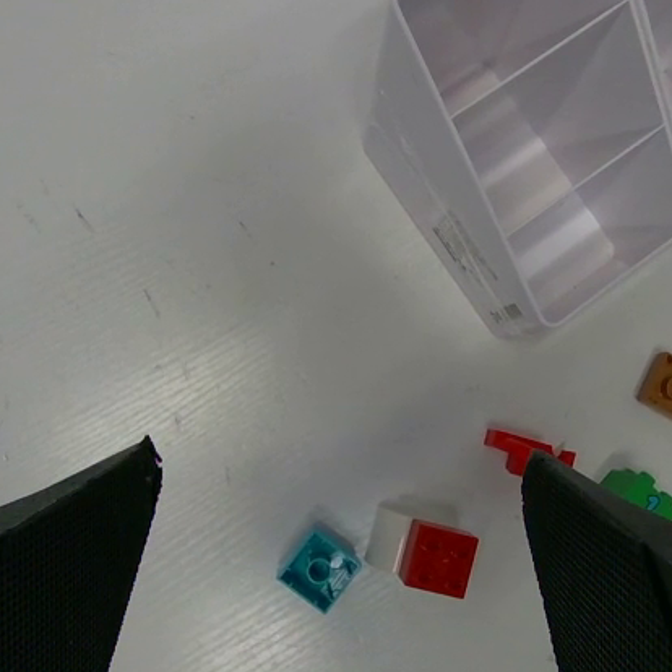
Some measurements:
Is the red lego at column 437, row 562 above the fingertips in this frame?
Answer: no
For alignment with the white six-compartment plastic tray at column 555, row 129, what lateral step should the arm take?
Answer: right: 110 mm
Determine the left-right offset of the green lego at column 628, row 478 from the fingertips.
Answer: right: 153 mm
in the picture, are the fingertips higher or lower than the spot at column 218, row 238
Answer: lower
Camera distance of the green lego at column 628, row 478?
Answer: 351 mm
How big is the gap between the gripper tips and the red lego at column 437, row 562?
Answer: 194 mm
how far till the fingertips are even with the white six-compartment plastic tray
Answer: 251 mm
